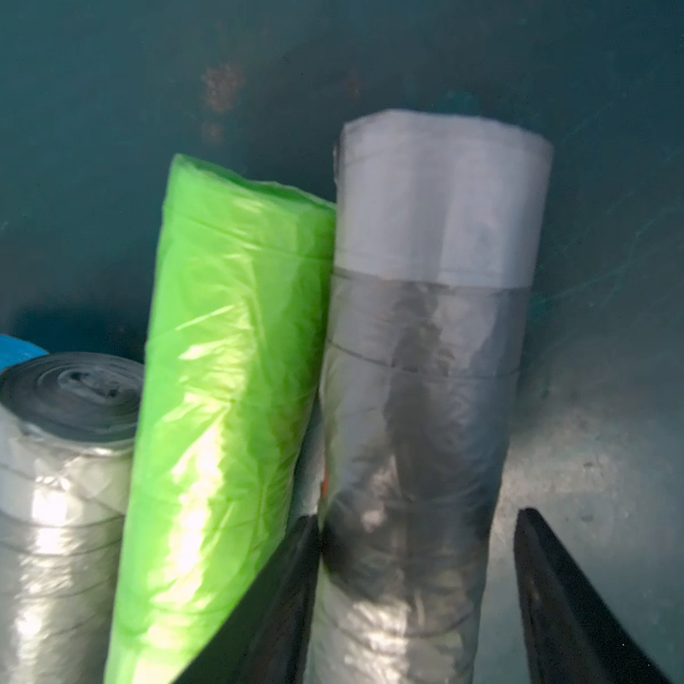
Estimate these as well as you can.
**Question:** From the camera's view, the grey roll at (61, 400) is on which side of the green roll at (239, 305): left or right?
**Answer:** left

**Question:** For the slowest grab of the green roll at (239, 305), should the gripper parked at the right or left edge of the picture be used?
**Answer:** right

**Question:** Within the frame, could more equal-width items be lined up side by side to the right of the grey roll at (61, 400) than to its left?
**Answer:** yes

